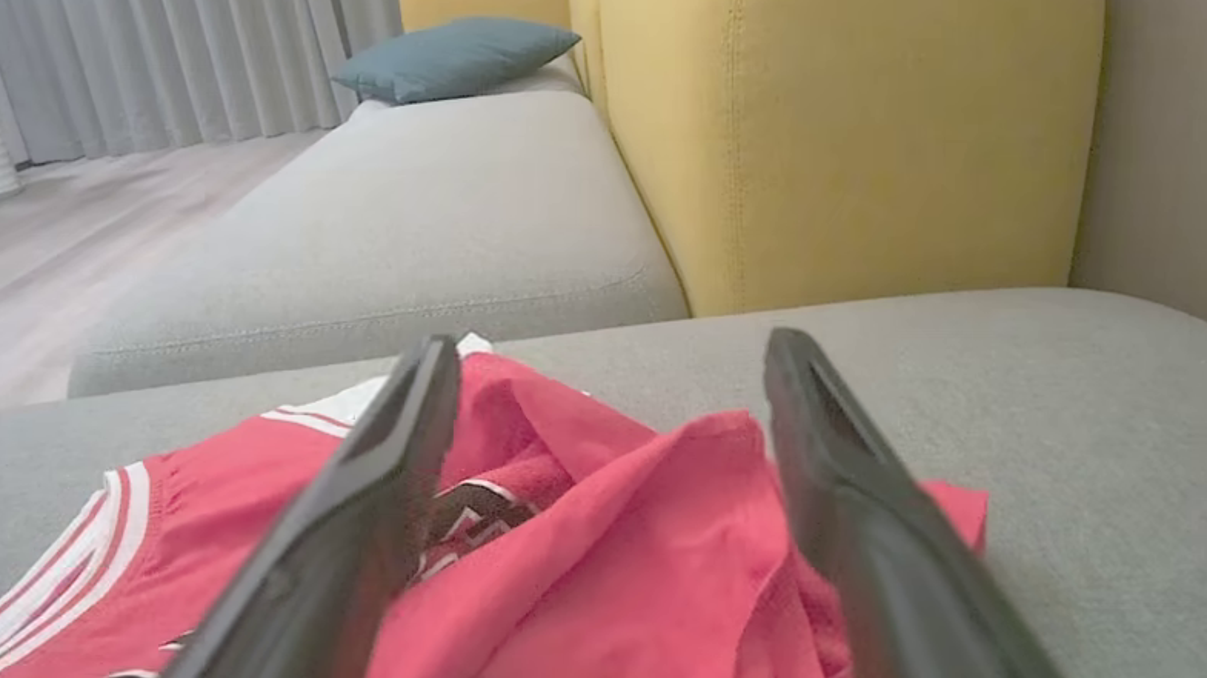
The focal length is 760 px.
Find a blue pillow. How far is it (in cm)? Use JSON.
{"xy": [448, 60], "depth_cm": 168.5}
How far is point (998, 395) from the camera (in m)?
0.36
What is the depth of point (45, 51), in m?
3.50
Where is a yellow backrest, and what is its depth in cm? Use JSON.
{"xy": [843, 2], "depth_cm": 52.3}
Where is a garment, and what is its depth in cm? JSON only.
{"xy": [611, 640], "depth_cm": 23.3}
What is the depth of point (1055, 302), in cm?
48.9
